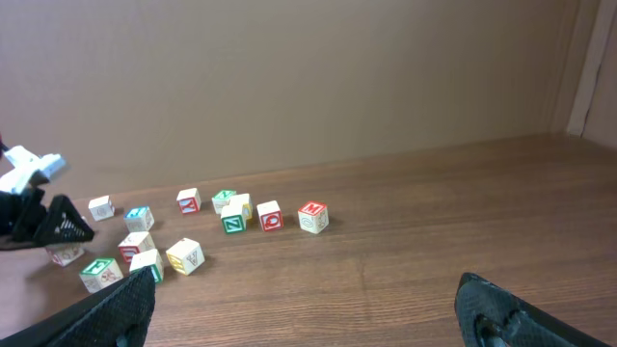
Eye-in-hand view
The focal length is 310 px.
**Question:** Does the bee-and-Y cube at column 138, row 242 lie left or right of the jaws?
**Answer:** left

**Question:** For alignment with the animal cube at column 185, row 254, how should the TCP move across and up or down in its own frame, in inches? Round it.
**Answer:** 6in left; 7in down

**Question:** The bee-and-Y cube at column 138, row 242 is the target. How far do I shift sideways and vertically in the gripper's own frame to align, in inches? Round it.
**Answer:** 9in left; 7in down

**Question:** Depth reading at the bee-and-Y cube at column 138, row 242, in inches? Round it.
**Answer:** 16in

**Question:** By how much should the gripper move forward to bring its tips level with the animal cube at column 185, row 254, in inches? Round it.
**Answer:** 9in

